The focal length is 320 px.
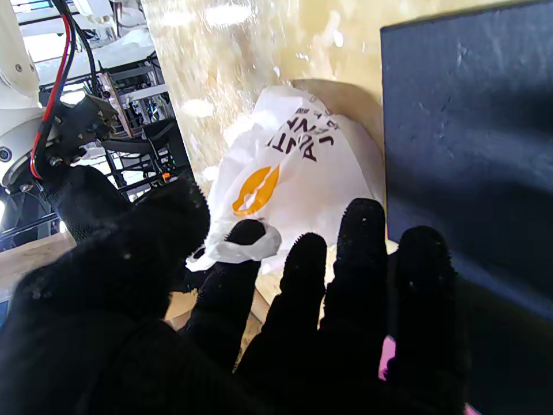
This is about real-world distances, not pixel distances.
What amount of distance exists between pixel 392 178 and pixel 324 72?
111 mm

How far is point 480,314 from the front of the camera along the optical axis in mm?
179

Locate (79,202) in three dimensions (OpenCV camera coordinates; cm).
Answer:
(-16.3, -0.5, 24.5)

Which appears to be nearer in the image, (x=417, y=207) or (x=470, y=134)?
(x=470, y=134)

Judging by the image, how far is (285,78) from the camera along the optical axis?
12.07 inches

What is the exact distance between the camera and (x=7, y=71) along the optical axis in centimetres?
24.7

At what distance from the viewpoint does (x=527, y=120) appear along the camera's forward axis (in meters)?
0.130

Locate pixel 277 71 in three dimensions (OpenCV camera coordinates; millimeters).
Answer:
(0, -134, 314)

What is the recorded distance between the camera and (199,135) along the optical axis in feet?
2.126

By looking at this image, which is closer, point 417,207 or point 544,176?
point 544,176

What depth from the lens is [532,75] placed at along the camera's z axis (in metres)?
0.123

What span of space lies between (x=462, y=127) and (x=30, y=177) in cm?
31.5

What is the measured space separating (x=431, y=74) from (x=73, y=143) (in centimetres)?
27.1

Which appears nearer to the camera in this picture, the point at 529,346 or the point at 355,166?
the point at 529,346

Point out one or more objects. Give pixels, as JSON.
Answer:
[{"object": "bag", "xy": [298, 173]}]

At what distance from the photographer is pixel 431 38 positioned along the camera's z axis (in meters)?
0.148

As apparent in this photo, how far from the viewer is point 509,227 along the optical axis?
0.151 m

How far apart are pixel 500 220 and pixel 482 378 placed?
7.3 cm
